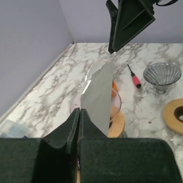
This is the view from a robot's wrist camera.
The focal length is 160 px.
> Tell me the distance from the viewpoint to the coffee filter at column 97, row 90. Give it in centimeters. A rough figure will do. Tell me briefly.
Along the camera's viewing axis, the coffee filter at column 97, row 90 is 17cm out.
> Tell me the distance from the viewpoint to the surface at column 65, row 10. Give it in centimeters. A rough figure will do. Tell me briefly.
Along the camera's viewing axis, the surface at column 65, row 10 is 90cm out.
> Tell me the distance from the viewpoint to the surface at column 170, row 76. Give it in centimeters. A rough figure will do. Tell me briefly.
Along the camera's viewing axis, the surface at column 170, row 76 is 52cm out.
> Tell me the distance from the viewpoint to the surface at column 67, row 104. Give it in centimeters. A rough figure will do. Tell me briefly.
Along the camera's viewing axis, the surface at column 67, row 104 is 63cm out.
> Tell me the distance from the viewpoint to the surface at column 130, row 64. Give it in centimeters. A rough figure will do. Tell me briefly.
Along the camera's viewing axis, the surface at column 130, row 64 is 70cm out.
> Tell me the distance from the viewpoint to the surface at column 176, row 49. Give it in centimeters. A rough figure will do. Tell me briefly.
Along the camera's viewing axis, the surface at column 176, row 49 is 69cm out.
